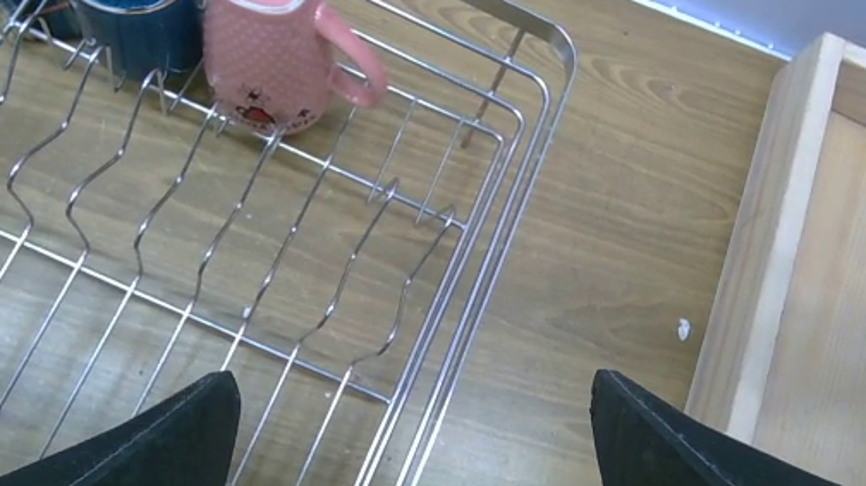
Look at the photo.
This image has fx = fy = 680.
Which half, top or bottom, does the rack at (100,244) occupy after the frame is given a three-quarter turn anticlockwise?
top
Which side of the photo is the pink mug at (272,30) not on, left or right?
right
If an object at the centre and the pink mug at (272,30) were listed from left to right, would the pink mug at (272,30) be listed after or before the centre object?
before
